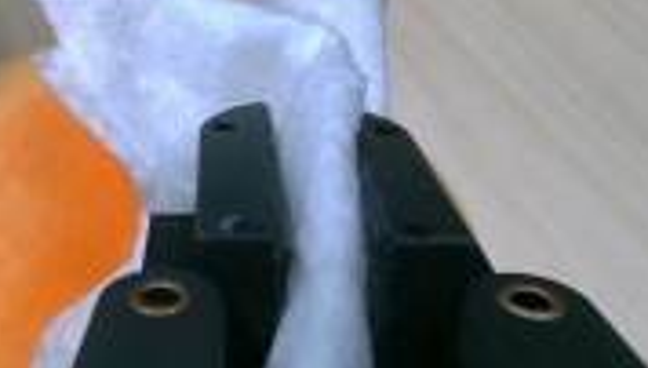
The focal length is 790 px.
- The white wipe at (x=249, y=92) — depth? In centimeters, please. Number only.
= 10.2
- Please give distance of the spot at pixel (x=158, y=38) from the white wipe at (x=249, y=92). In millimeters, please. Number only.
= 19
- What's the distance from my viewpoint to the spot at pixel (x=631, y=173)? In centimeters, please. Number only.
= 27.1
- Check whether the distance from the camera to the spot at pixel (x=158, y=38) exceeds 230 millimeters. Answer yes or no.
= No
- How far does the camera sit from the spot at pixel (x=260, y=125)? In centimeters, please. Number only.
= 9.4
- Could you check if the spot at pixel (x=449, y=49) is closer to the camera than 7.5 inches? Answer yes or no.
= No
